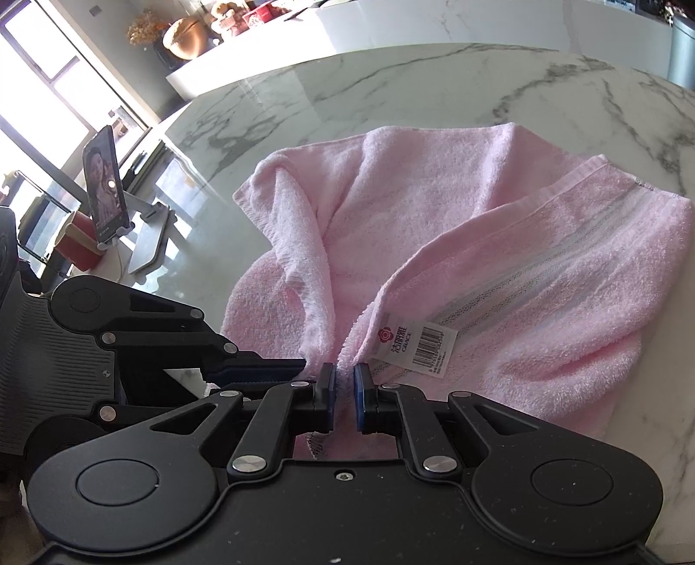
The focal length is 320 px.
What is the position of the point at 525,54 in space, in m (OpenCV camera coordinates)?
(0.271, -0.361, 0.332)

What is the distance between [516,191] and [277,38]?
181.7 centimetres

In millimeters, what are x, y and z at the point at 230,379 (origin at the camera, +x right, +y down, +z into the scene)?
(-55, 41, 146)

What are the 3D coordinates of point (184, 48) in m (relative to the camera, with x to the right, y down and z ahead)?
(-1.117, -1.689, 1.556)

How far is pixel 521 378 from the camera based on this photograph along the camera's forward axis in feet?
0.48

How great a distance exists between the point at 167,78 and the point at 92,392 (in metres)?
2.78

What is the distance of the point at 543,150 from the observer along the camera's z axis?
0.731 feet

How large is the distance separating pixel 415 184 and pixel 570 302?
0.499 feet

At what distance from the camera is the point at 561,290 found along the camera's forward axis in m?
0.16

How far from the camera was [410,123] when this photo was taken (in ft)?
1.09

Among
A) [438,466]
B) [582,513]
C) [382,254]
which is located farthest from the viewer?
[382,254]

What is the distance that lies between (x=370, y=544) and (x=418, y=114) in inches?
15.72

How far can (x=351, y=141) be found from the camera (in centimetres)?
29.2

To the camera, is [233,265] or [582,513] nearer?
[582,513]

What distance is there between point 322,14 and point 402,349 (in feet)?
5.59

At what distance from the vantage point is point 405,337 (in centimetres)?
16.8

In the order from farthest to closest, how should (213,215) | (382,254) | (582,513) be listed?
(213,215) → (382,254) → (582,513)

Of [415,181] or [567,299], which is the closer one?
[567,299]

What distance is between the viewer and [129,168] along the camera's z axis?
52.5cm

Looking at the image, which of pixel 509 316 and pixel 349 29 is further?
pixel 349 29

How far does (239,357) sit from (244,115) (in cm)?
52.3

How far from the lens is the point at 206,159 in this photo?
1.580ft

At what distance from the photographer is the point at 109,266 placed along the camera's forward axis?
18.24 inches
